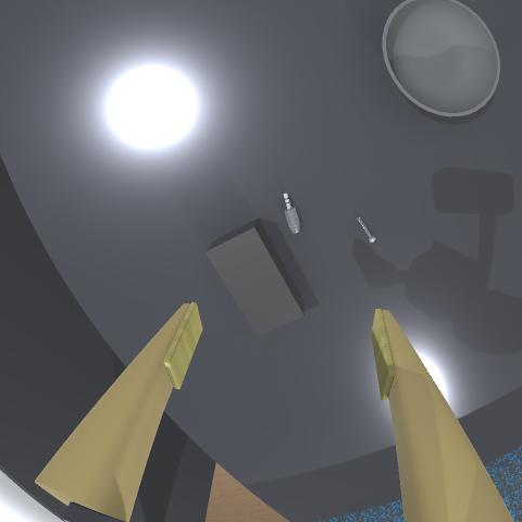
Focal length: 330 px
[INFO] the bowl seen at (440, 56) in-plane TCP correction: 4.6 in right, then 4.4 in up.
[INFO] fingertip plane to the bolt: 6.8 in.
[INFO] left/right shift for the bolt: 2.3 in right.
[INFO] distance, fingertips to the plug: 6.6 in.
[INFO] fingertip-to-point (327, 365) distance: 9.8 in.
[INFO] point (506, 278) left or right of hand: Right.
